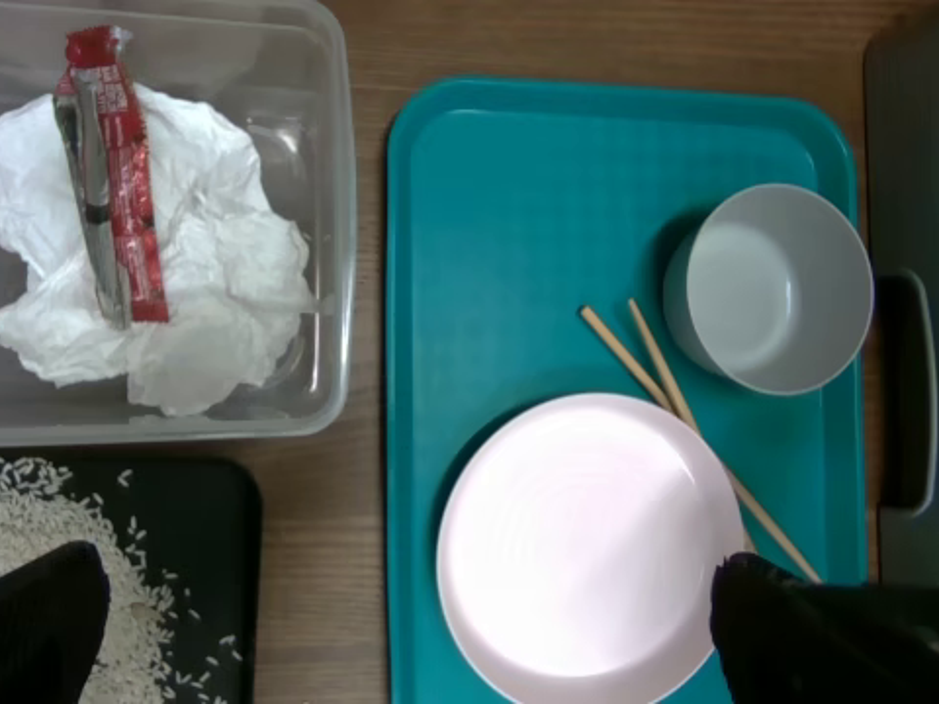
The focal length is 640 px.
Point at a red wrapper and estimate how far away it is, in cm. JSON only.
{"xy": [94, 45], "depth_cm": 25.2}
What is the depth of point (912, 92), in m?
0.398
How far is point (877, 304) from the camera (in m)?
0.422
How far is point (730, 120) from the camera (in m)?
0.407
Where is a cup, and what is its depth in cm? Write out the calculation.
Pixel: (769, 294)
Edges: (727, 378), (818, 197)
Size in the image = √((818 - 727)² + (378 - 197)²) = 203 px
Actual size ≈ 11.7 cm
Depth = focal length · actual size / size in the image = 640 · 11.7 / 203 = 36.9 cm
